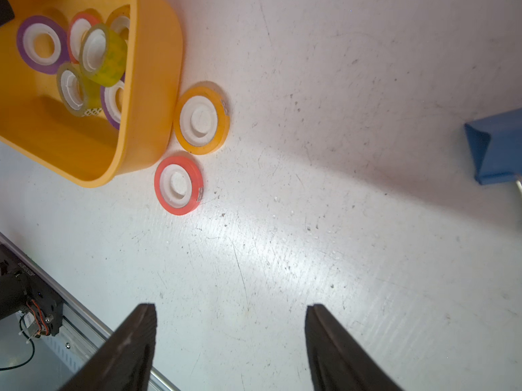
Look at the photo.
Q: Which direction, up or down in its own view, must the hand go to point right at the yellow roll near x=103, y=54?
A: up
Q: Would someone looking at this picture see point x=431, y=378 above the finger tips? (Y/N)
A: N
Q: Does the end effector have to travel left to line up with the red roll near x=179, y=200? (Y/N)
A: Y
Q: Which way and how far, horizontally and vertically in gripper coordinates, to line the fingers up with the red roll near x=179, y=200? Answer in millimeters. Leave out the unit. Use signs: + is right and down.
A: -59, 20
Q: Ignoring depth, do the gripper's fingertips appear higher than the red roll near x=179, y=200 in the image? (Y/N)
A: N
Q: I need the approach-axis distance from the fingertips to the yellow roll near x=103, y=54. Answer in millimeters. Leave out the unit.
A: 181
